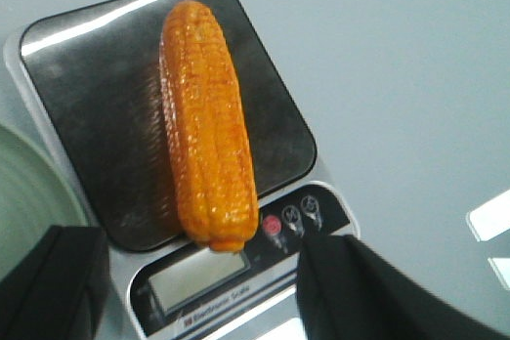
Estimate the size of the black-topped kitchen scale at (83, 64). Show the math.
Real size ≈ 19.4 cm
Edge pixels: (108, 2), (262, 309)
Size in the image = √((262 - 108)² + (309 - 2)²) = 343 px
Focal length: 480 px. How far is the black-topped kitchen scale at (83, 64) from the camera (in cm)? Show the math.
Distance = focal length · real size / size in the image = 480 · 19.4 / 343 = 27.1 cm
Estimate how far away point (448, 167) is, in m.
0.35
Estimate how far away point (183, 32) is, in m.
0.24
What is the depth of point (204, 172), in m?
0.22
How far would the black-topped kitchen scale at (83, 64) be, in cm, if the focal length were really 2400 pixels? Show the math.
Distance = focal length · real size / size in the image = 2400 · 19.4 / 343 = 135.7 cm
